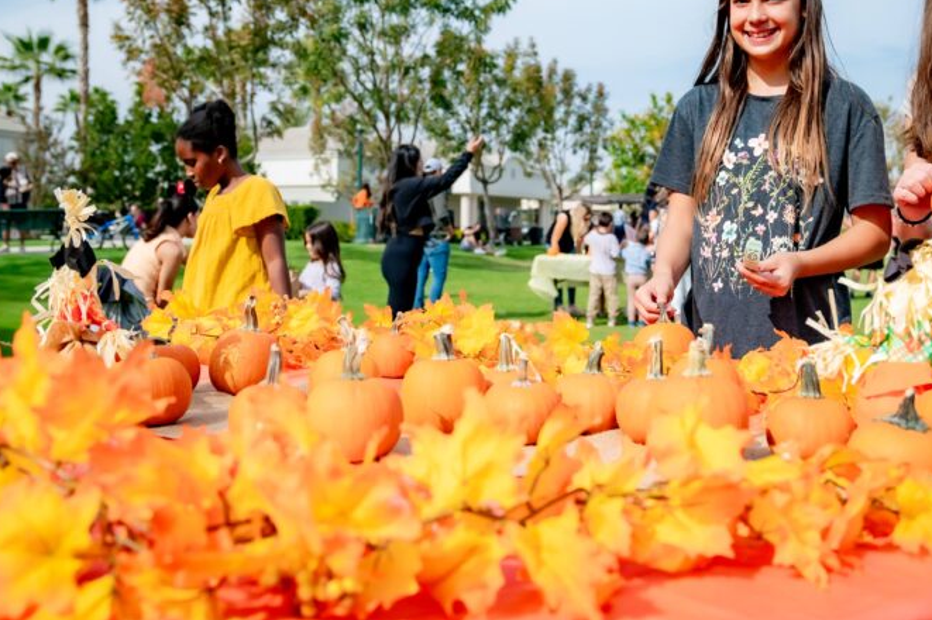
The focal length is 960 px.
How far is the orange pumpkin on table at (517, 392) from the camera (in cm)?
179.7
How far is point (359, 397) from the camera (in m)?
1.653
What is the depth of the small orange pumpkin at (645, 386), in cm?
180.0
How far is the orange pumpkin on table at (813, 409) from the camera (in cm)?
157.6
